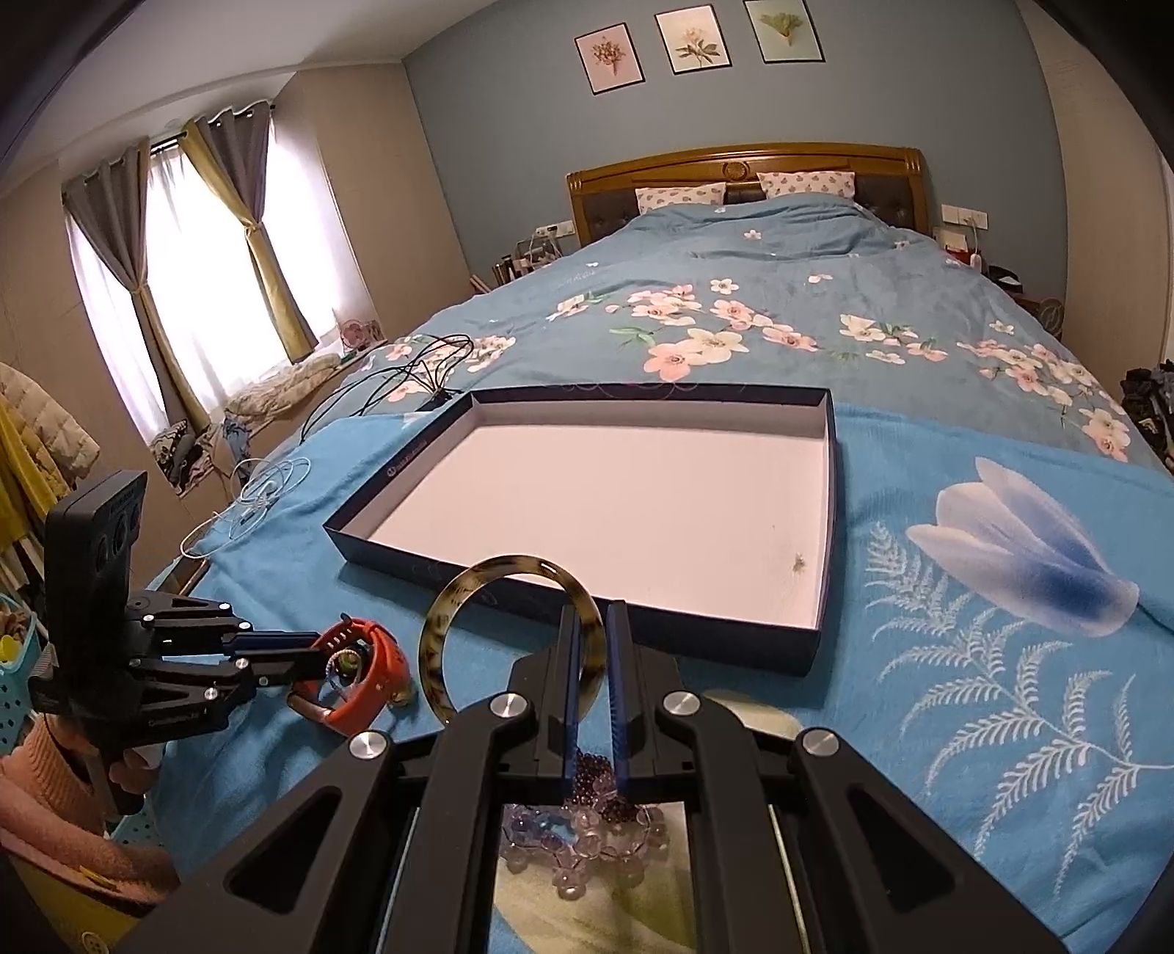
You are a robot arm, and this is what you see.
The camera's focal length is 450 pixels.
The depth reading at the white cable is 42.7 centimetres.
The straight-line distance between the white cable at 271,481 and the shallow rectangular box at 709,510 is 47.2 centimetres.
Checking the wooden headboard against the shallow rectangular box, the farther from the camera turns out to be the wooden headboard.
